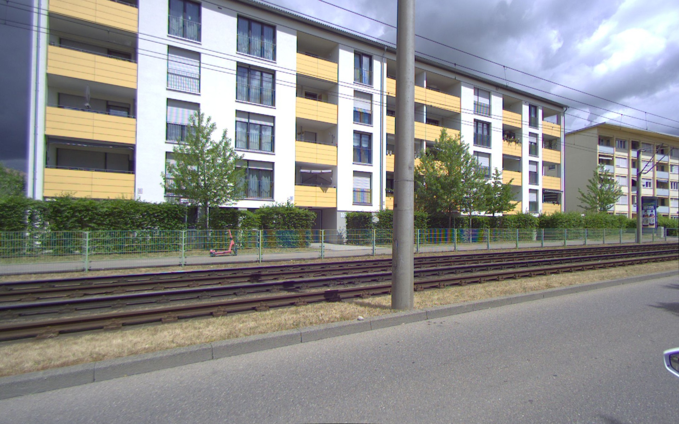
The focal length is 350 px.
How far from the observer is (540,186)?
37115 millimetres

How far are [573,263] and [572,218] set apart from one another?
2447cm

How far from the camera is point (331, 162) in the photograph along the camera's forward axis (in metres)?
23.5

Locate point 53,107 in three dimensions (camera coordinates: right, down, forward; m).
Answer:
(-13.28, -4.71, 16.01)

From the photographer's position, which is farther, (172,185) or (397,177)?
(172,185)

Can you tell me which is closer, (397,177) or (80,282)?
(397,177)

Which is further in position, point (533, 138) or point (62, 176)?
point (533, 138)

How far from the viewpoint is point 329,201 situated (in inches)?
919

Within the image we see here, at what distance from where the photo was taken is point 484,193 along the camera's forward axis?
24300 mm

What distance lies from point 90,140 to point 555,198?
135 ft

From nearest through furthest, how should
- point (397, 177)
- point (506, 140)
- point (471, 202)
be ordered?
point (397, 177)
point (471, 202)
point (506, 140)

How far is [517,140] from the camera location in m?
34.0

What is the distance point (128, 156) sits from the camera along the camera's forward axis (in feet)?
63.0

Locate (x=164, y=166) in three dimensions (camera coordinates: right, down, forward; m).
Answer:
(-8.36, -2.17, 16.43)

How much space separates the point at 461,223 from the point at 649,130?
46269mm

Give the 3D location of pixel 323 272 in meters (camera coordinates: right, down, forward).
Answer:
(-0.54, 1.67, 10.36)

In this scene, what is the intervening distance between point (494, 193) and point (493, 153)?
5.48 meters

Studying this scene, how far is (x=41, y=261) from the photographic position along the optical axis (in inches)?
426

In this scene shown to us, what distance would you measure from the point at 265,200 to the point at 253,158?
252cm

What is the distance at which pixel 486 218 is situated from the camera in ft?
87.7

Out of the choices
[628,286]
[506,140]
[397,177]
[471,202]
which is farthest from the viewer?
[506,140]

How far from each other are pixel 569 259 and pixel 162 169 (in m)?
19.6

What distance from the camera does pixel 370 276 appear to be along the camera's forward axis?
31.3 feet
